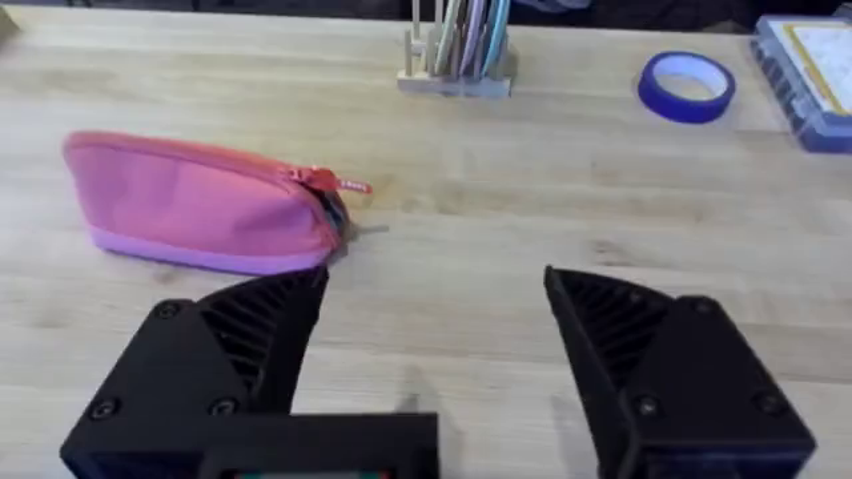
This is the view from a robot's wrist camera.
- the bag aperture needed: 10.3cm.
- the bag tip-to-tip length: 22.3cm.
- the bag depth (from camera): 38.4cm.
